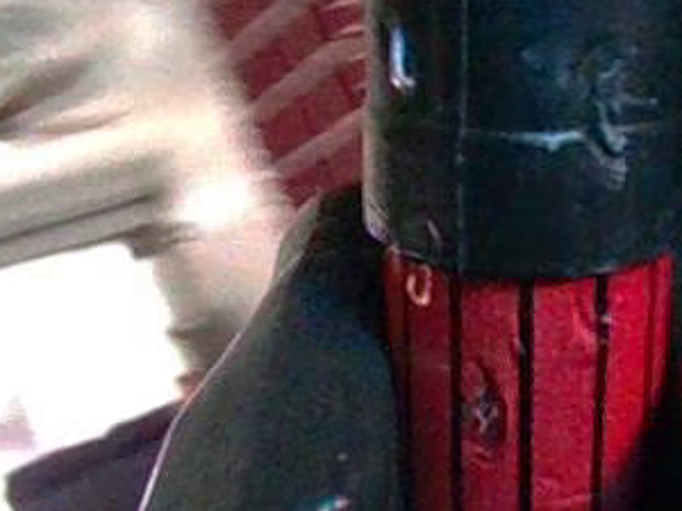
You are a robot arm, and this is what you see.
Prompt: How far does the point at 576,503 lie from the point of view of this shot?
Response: 6.4cm.

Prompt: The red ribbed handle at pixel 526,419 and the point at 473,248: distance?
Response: 1.2cm.

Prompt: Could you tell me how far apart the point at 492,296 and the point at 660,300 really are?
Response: 1.2cm.

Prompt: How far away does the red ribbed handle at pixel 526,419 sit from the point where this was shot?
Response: 6.2cm.

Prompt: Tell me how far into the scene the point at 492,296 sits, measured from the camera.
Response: 6.1cm.

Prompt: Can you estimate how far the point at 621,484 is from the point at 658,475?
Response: 0.3cm.

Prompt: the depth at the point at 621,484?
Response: 6.4cm.

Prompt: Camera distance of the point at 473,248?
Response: 6.0cm.

